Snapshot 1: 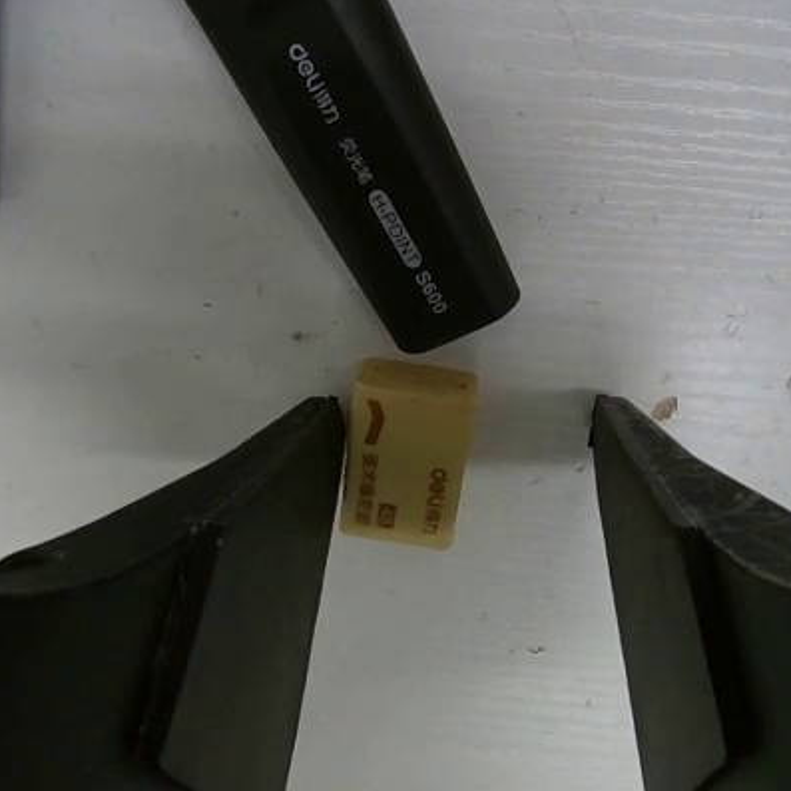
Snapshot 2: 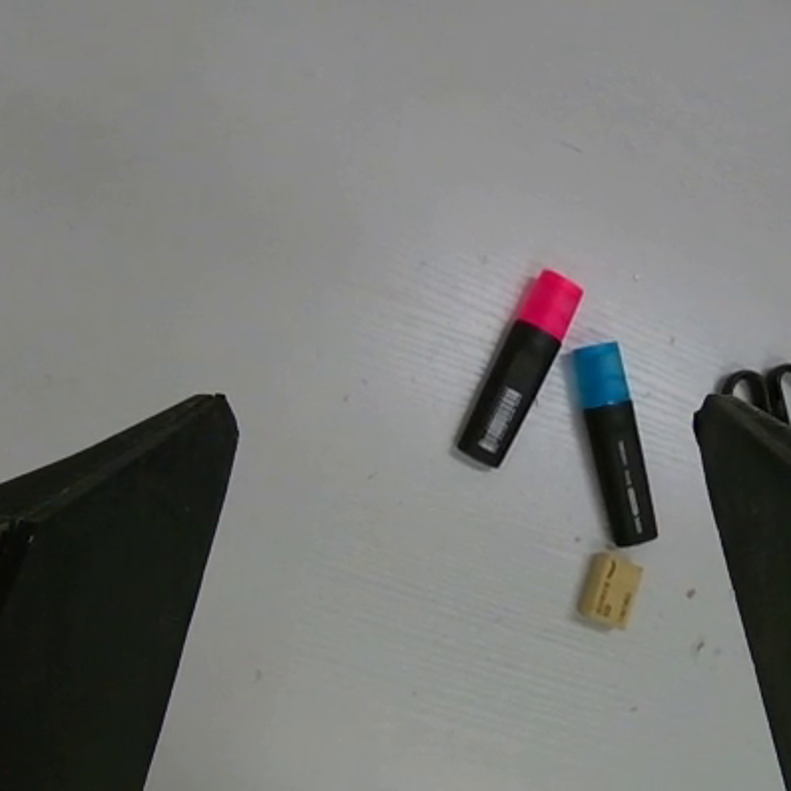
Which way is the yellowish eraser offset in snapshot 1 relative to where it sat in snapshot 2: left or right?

left

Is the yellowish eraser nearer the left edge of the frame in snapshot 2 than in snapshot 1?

no

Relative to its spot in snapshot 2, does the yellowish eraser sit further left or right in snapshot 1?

left

